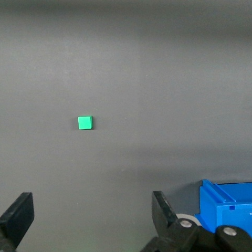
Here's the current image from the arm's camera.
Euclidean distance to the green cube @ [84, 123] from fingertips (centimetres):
42.5
